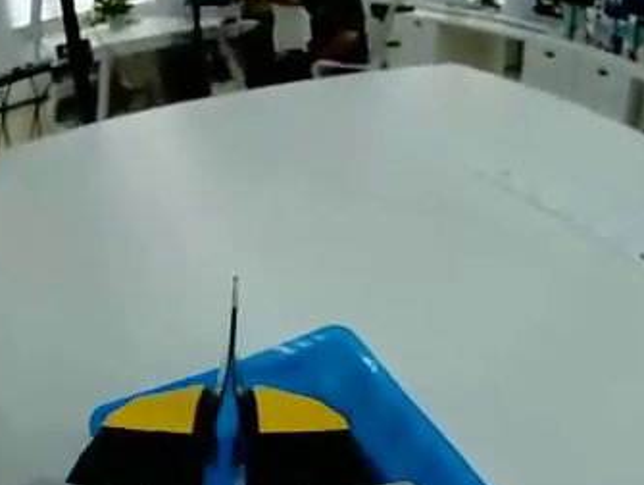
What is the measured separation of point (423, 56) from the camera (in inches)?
112.71

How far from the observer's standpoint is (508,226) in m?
0.366

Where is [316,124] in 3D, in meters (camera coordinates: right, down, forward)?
(-0.005, -0.169, 0.570)

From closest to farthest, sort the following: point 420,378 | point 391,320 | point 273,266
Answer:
point 420,378 < point 391,320 < point 273,266

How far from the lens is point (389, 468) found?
0.547 feet

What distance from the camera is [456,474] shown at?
0.133 m

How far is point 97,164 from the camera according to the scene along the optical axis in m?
0.441

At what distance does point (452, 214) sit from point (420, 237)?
59mm

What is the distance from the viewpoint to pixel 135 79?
92.47 inches

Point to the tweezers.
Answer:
(229, 353)

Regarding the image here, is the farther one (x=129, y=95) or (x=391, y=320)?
(x=129, y=95)

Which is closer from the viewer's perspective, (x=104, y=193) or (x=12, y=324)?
(x=12, y=324)

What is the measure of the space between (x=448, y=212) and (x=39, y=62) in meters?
0.702

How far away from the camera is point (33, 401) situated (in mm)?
180

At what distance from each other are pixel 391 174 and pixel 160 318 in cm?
29.3

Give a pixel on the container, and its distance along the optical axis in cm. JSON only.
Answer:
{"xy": [410, 470], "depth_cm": 15.4}

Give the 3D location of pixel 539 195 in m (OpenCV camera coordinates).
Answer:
(0.255, -0.045, 0.421)

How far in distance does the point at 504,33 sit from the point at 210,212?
9.793 ft

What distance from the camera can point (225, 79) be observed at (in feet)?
7.233
